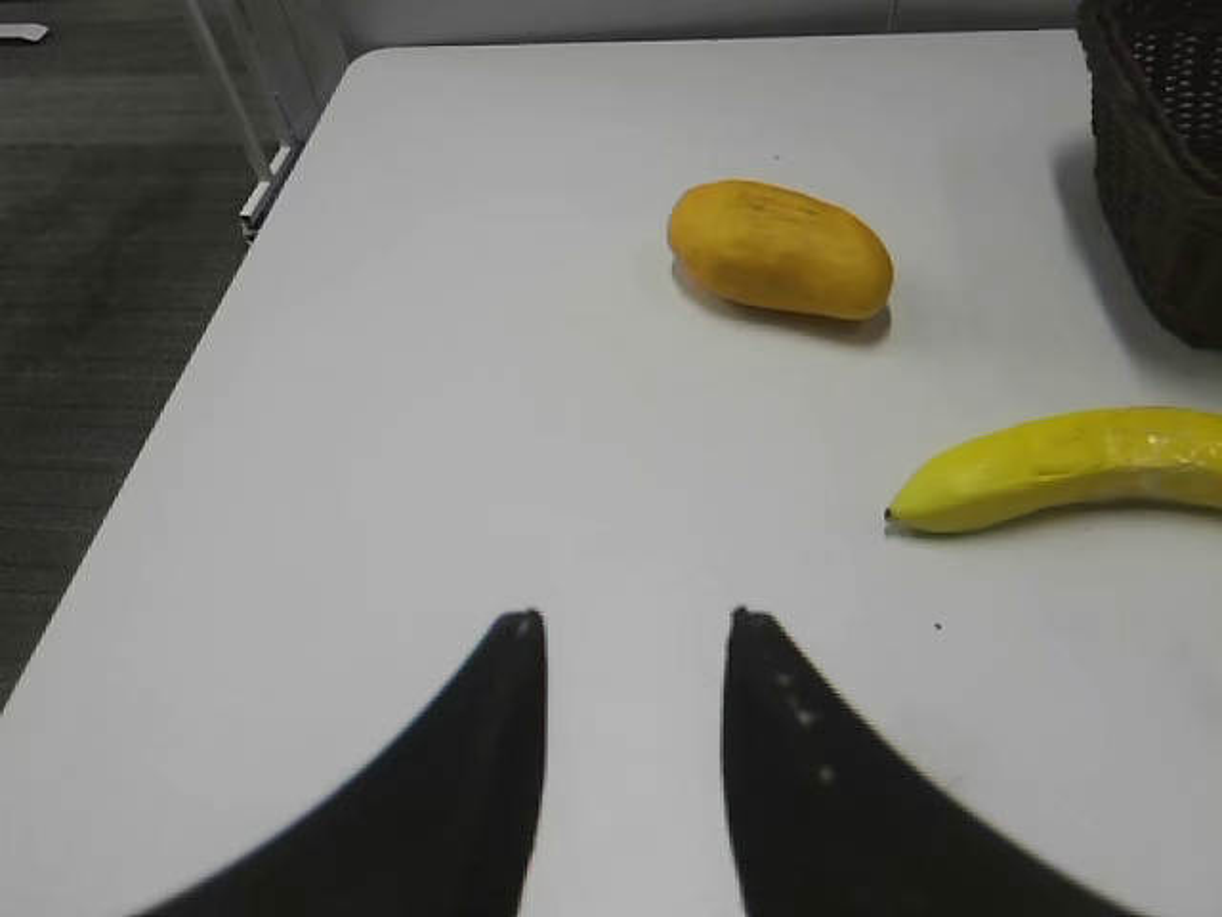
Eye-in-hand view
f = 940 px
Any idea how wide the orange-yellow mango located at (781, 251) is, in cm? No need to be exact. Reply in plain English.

The orange-yellow mango located at (781, 251) is approximately 6cm in width.

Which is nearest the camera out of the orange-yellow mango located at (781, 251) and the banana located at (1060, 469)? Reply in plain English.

The orange-yellow mango located at (781, 251) and the banana located at (1060, 469) differ in depth, and the closer of them is the banana.

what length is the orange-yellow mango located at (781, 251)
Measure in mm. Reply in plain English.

The longest measurement of the orange-yellow mango located at (781, 251) is around 106mm.

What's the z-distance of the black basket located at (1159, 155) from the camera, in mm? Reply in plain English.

The range from the camera to the black basket located at (1159, 155) is 385mm.

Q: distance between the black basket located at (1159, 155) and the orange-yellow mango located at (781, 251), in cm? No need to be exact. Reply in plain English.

The actual distance between the black basket located at (1159, 155) and the orange-yellow mango located at (781, 251) is close to 15cm.

